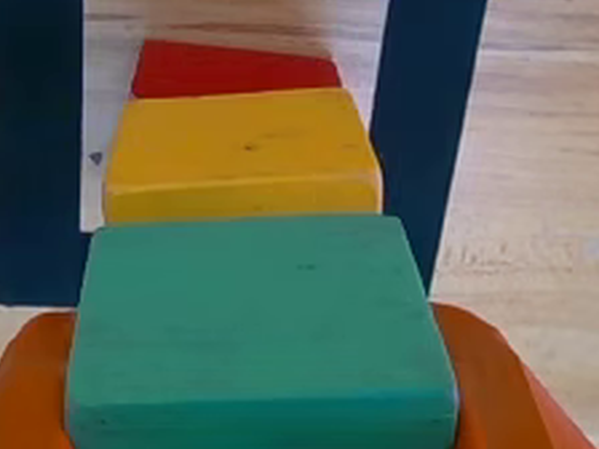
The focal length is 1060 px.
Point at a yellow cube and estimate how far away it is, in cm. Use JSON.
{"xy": [290, 148], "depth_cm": 15.6}
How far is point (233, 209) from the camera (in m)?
0.148
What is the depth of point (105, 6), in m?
0.216
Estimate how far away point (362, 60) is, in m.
0.220
